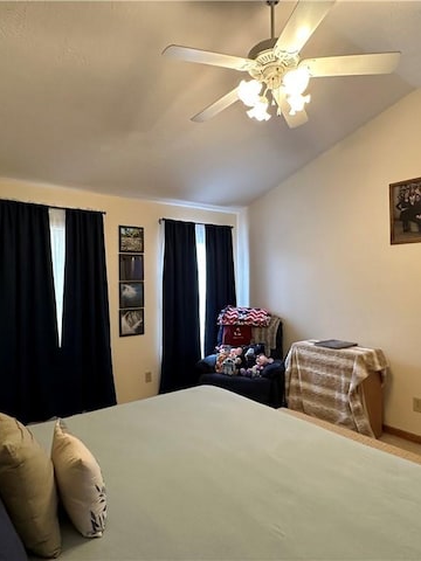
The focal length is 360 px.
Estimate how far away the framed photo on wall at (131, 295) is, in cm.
392.3
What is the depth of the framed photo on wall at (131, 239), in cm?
393.9
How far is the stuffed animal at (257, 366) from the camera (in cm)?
363.1
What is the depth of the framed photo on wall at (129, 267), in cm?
392.2
